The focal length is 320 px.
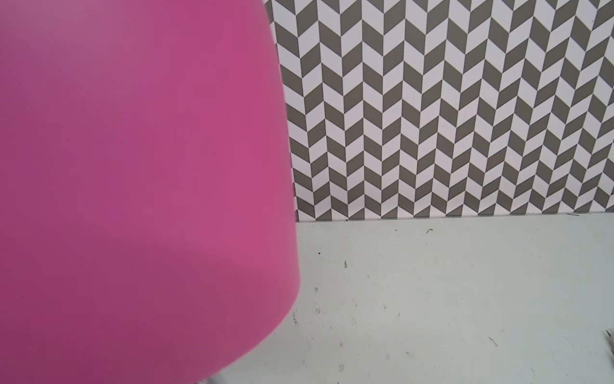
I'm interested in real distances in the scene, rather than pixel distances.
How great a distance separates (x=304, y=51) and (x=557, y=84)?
0.313m

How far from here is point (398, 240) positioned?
408 mm

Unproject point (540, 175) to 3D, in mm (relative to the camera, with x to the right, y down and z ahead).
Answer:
(333, -24, 426)

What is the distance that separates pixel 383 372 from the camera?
0.245 meters

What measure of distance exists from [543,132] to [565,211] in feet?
0.422

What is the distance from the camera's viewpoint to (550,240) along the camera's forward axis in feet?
1.220

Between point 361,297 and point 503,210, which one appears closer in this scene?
point 361,297

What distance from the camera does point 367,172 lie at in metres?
0.445

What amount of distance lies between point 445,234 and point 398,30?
0.238 meters

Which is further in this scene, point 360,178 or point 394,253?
point 360,178

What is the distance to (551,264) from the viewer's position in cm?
33.2

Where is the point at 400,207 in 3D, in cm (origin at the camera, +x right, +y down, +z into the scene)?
(13.9, 2.3, 45.8)

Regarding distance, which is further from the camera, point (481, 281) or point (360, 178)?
point (360, 178)

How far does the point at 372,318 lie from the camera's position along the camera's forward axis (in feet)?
0.974

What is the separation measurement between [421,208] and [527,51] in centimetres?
21.8

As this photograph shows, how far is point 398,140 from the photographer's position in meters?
0.427

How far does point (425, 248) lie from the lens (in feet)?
1.268
